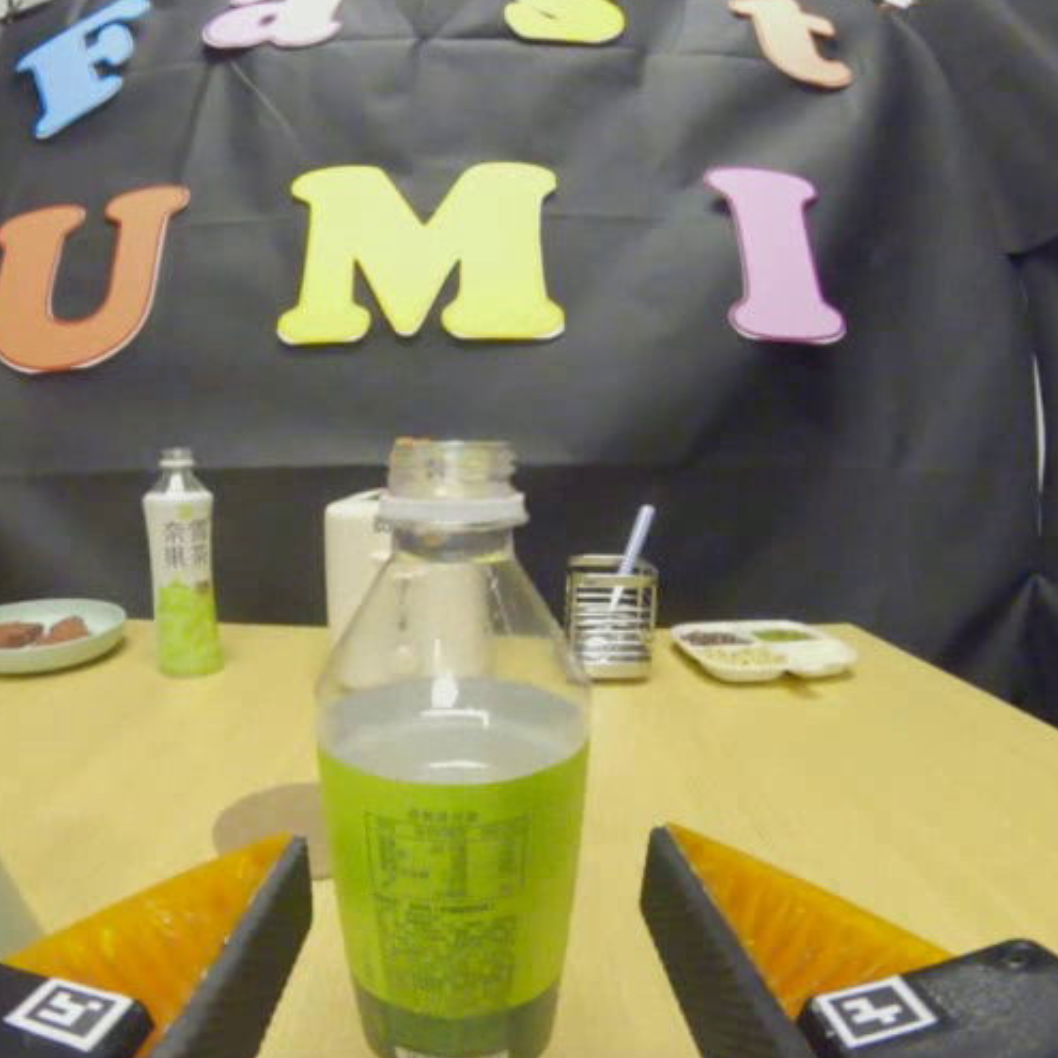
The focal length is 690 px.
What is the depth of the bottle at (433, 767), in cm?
14.1
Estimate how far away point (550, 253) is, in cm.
76.6
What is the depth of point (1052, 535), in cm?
74.8
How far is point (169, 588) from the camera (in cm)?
54.0
